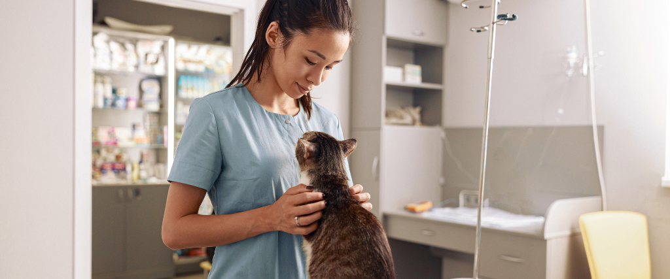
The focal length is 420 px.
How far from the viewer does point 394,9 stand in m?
3.06

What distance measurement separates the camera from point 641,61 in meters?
2.33

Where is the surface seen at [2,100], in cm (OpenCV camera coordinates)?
(-171, -20, 217)

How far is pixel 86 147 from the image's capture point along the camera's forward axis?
2.40 meters

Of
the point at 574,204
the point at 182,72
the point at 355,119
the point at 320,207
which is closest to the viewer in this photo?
the point at 320,207

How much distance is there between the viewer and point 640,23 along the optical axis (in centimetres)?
233

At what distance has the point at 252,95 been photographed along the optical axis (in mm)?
919

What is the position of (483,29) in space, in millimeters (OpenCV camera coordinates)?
(567, -423, 1613)

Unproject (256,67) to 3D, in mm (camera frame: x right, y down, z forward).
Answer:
(-171, -158, 925)

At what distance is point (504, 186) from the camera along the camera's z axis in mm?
2988

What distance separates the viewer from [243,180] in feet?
2.68

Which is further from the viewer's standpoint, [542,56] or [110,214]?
[110,214]

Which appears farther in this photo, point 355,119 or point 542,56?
point 355,119

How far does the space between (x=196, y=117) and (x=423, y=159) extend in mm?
2707

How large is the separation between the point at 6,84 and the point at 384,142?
88.6 inches

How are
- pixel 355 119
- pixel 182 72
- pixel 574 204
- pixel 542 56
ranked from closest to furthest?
pixel 574 204
pixel 542 56
pixel 355 119
pixel 182 72

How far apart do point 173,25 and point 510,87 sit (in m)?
3.23

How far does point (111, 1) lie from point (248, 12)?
1803 millimetres

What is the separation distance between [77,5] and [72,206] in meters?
1.12

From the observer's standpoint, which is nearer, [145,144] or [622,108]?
[622,108]

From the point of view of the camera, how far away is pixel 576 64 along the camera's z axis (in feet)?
8.44

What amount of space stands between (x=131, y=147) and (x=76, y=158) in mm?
1460

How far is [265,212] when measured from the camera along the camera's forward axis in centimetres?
77
